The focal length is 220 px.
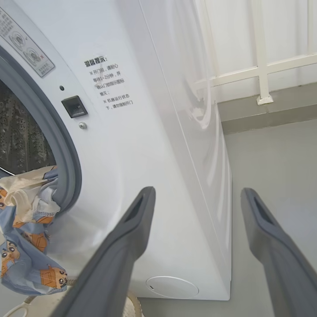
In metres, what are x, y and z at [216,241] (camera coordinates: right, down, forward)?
(0.093, 0.134, 0.338)

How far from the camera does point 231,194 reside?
0.596m

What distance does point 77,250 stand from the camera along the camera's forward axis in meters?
0.391

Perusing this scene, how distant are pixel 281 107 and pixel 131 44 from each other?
30.07 inches

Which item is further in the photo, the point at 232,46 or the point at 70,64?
the point at 232,46

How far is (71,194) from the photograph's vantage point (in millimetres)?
326

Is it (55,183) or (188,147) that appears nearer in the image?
(188,147)

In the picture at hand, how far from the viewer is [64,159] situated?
11.24 inches

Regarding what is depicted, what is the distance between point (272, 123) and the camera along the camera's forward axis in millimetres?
768

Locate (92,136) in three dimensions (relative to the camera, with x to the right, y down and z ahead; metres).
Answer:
(-0.071, -0.024, 0.250)

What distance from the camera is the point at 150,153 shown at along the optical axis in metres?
0.219

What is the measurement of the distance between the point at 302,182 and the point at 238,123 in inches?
13.72

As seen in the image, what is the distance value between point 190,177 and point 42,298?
431 mm

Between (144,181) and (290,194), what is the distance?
462 millimetres

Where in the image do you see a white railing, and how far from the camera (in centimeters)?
(310, 57), 69.3 centimeters

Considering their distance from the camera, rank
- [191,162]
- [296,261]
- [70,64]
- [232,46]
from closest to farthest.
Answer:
[296,261], [70,64], [191,162], [232,46]

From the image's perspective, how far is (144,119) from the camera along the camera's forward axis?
19.8 centimetres

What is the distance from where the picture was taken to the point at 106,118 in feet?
0.685
